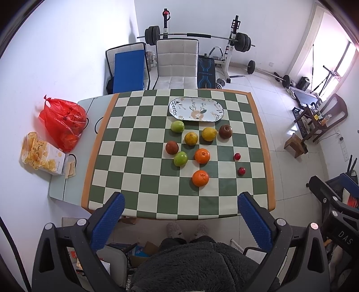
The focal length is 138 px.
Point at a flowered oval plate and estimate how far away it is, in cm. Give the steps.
Pixel: (196, 109)
Edge pixels: (168, 108), (223, 111)
Size in the image = √((223 - 168)² + (111 - 108)²) = 55 px
Physical size ≈ 28.5 cm
Distance = focal length × physical size / size in the image = 138 × 28.5 / 55 = 71.5 cm
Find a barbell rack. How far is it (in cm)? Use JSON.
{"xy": [233, 43], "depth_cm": 144.9}
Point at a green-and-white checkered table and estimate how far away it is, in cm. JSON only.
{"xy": [125, 162], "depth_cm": 57.9}
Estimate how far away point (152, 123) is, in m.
0.665
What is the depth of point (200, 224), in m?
1.030
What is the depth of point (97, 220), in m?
0.073
